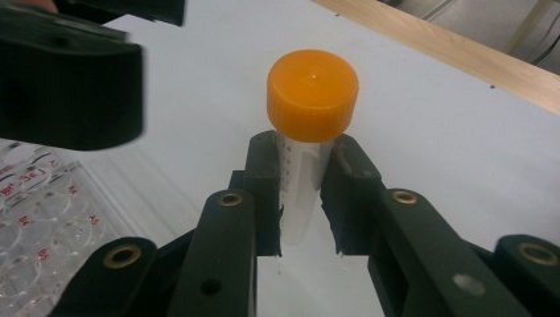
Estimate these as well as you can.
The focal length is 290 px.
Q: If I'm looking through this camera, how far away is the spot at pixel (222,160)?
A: 24 centimeters
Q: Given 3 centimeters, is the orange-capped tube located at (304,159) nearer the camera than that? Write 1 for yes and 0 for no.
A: 0
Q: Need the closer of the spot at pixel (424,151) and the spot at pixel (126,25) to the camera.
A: the spot at pixel (424,151)
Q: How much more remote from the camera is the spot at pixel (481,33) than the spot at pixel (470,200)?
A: 134 centimeters
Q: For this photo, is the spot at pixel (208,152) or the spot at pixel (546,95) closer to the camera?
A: the spot at pixel (208,152)
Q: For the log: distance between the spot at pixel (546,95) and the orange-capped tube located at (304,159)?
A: 38 centimeters
